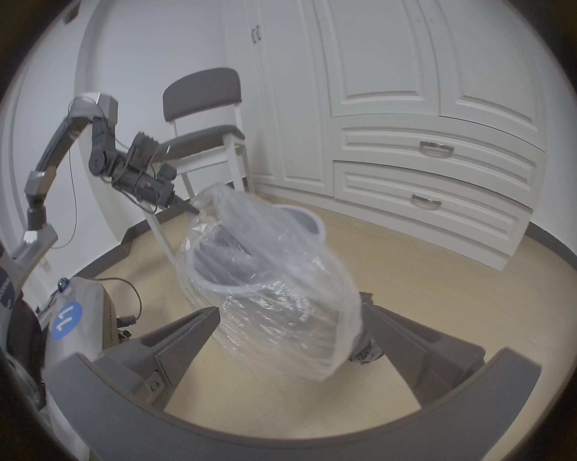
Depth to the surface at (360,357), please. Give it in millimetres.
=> 178 millimetres
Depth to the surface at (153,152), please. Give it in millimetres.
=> 233 millimetres
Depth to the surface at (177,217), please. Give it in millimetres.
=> 1084 millimetres
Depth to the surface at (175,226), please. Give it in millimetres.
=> 945 millimetres
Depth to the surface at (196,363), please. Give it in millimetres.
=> 263 millimetres
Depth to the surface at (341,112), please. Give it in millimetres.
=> 498 millimetres
